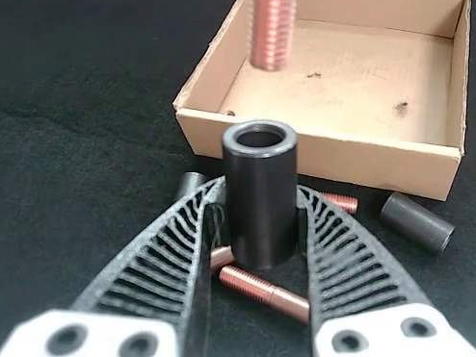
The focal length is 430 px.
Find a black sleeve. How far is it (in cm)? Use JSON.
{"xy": [259, 169], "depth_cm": 11.2}
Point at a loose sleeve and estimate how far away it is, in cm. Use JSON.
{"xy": [418, 223], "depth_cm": 24.1}
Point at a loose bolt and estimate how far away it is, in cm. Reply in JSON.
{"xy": [262, 292], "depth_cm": 22.6}
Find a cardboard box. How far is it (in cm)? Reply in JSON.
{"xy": [354, 156], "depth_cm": 26.8}
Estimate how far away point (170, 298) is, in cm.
8.7
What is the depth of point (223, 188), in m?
0.127
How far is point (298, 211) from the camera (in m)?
0.125
